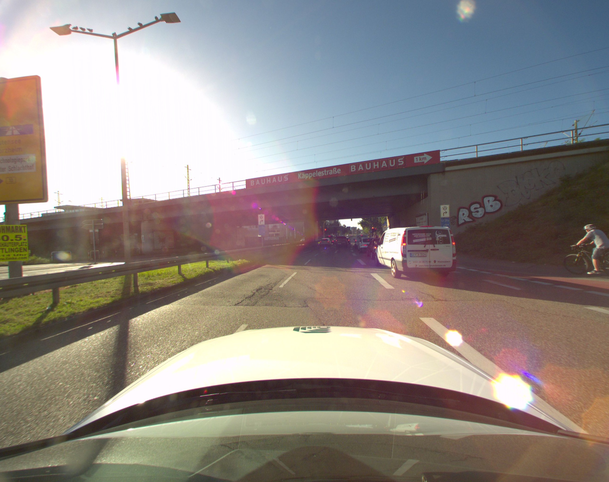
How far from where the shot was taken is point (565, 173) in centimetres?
1506

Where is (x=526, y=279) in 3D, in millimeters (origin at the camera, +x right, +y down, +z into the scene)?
(6639, 1211, 6941)

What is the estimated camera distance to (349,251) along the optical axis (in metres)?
21.5

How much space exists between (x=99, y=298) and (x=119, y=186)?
5.79 m

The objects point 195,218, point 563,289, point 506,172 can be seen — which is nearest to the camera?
point 563,289

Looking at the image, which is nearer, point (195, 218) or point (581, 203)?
point (581, 203)

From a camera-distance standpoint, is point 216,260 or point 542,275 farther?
point 216,260

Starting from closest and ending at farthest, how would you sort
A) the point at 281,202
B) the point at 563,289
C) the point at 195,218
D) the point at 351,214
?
the point at 563,289 → the point at 281,202 → the point at 195,218 → the point at 351,214

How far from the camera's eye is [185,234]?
127 ft

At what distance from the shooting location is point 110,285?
6.80 metres

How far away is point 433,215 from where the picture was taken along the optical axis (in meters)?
18.0

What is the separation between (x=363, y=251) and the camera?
845 inches

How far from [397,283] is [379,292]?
4.66 ft

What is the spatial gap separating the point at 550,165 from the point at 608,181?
174 inches

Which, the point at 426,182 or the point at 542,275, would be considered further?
the point at 426,182

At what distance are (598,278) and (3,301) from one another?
15.4m

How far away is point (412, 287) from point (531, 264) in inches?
278

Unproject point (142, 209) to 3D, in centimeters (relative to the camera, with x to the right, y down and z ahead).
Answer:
(-2323, -417, 3177)

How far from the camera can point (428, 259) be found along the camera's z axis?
757 centimetres

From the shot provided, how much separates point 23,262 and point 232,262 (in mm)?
24646

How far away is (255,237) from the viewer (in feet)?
215

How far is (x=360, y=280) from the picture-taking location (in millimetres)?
7598

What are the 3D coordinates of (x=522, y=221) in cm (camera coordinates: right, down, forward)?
(1254, -108, 1338)
